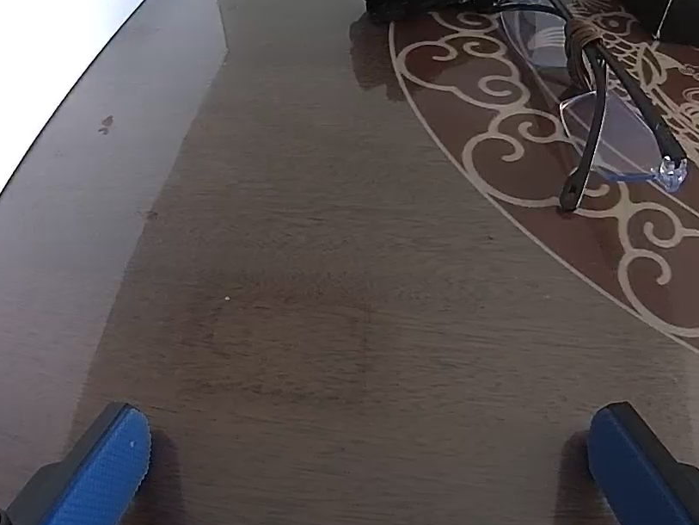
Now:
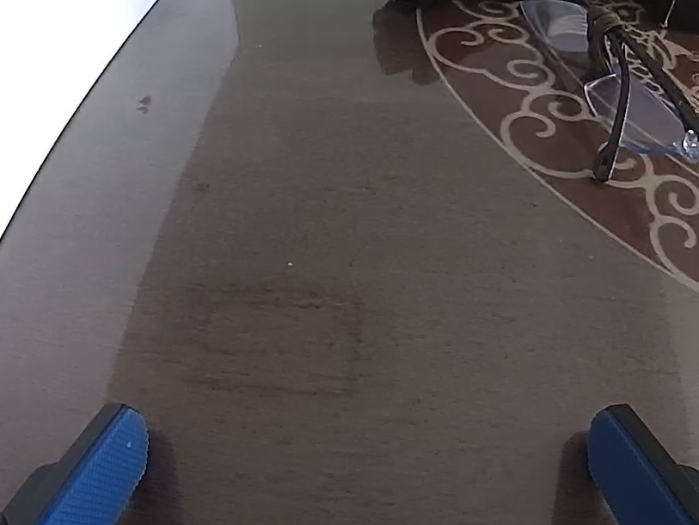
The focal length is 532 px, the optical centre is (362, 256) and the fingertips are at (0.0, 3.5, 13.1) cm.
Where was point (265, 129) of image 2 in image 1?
[237, 148]
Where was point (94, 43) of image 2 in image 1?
[66, 57]
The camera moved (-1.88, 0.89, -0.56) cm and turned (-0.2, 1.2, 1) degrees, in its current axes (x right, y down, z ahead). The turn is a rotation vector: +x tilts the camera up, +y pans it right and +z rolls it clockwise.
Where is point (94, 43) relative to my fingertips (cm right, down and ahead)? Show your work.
Same point in image 1: (66, 57)
Lens distortion: too large to triangulate
Depth ≈ 19.0 cm
Right of the camera ≈ -11.3 cm
Down from the camera ≈ -9.0 cm
Offset = (right, down, depth) - fingertips = (-11.3, -9.0, 19.0) - (0.0, 3.5, 13.1) = (-11.3, -12.5, 5.9) cm
Is that point where the fingertips would close? no
